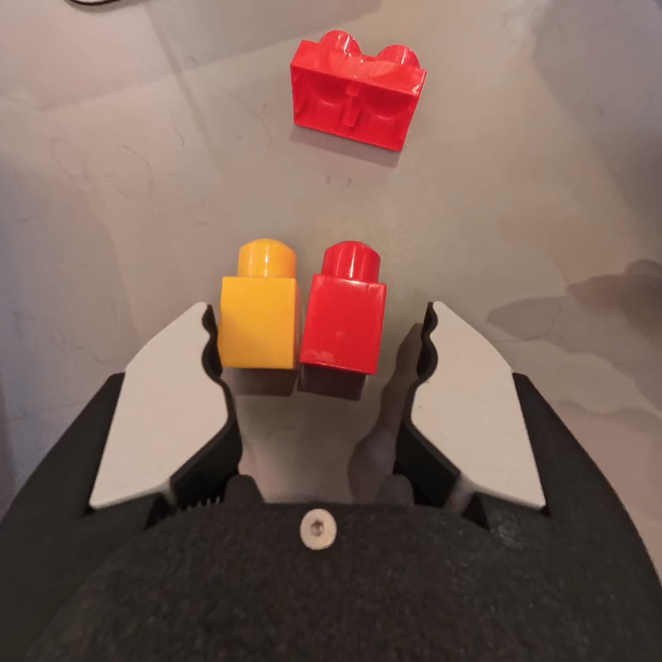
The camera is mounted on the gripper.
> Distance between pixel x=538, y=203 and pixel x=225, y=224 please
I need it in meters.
Straight line: 0.172m.
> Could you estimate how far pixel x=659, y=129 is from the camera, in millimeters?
173mm, roughly.
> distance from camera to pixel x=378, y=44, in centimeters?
Roughly 17.8cm.
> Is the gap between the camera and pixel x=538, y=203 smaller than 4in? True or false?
False
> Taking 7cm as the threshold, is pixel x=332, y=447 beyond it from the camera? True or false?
True
